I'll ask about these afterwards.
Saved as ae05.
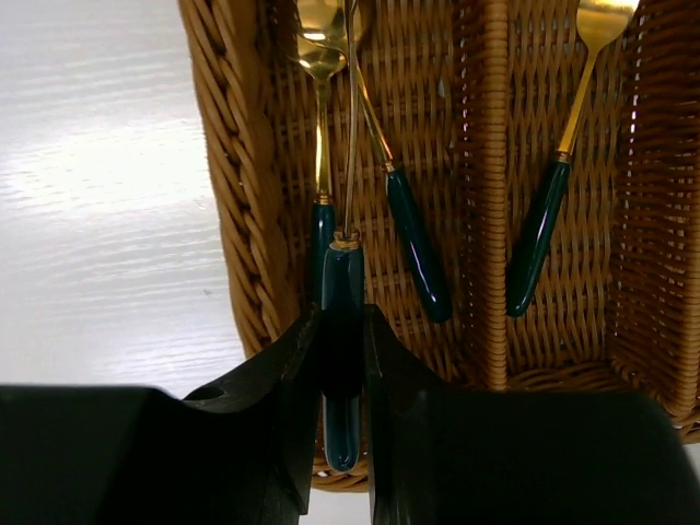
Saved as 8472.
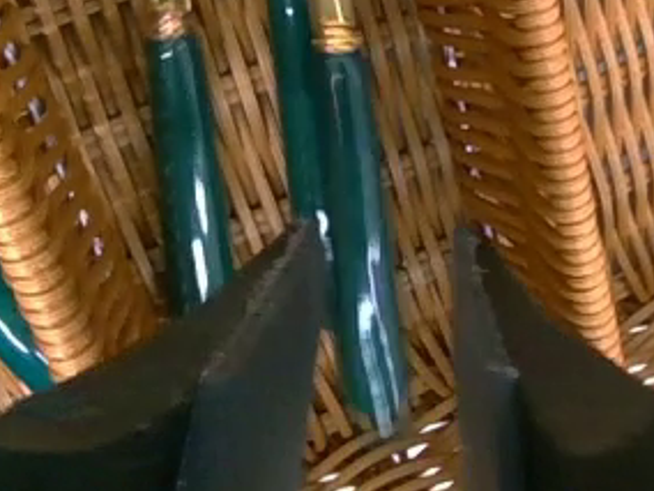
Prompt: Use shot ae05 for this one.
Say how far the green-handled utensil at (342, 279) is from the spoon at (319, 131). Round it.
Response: 0.10 meters

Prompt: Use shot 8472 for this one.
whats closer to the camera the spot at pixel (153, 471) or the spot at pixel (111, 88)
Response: The spot at pixel (153, 471)

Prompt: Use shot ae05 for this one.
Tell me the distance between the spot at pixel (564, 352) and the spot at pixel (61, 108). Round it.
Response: 0.28 meters

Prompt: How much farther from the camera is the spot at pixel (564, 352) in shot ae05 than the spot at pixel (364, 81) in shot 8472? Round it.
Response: 0.06 meters

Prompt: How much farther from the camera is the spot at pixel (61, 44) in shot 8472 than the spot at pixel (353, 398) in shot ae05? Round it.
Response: 0.04 meters

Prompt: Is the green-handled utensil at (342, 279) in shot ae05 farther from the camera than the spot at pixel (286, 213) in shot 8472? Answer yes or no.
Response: No

